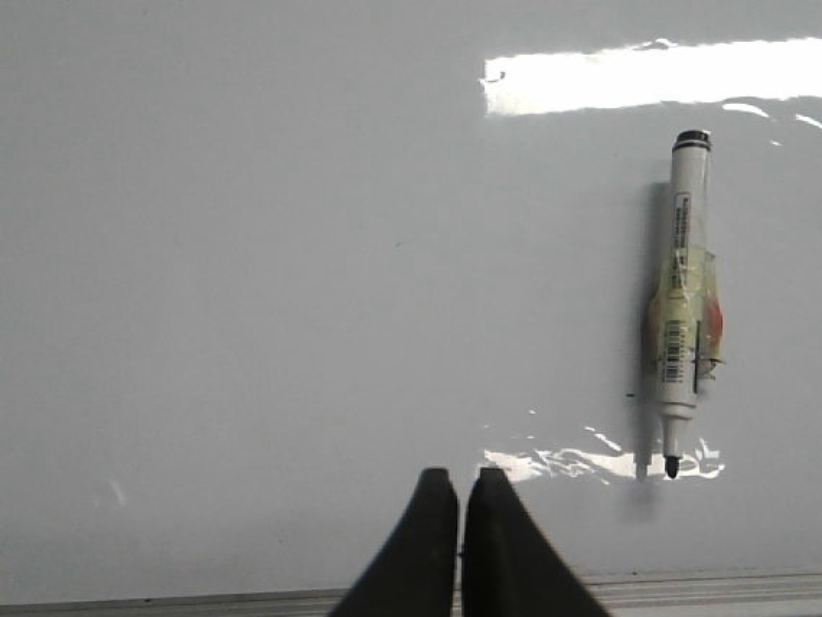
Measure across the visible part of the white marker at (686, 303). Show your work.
Actual size ≈ 2.6 cm
Edges: (651, 306), (717, 301)
Size in pixels = √((717 - 651)² + (306 - 301)²) = 66 px
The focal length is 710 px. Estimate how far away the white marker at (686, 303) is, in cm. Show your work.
Depth = focal length × actual size / size in pixels = 710 × 2.6 / 66 = 28.0 cm
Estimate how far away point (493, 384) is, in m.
0.28
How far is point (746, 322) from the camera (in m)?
0.30
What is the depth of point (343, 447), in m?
0.28
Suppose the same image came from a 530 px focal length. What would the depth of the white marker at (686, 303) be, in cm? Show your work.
Depth = focal length × actual size / size in pixels = 530 × 2.6 / 66 = 20.9 cm
